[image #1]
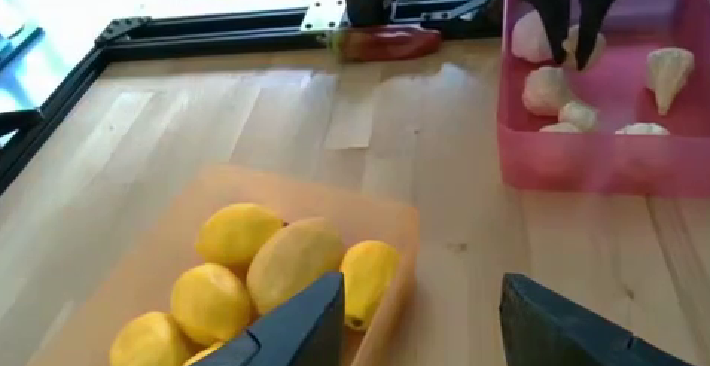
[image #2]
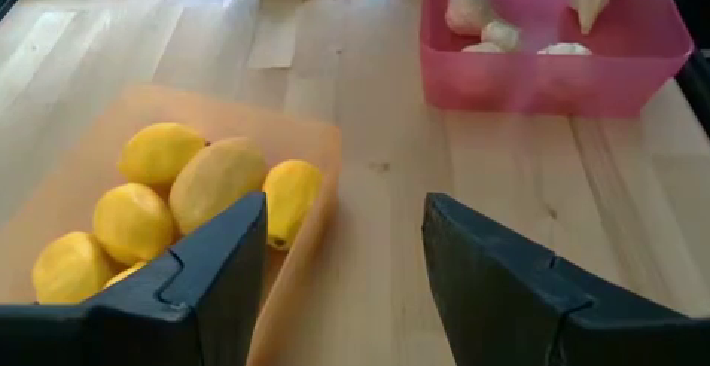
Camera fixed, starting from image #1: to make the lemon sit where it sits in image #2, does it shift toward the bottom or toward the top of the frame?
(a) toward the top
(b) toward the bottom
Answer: a
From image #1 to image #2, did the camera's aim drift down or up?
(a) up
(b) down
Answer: b
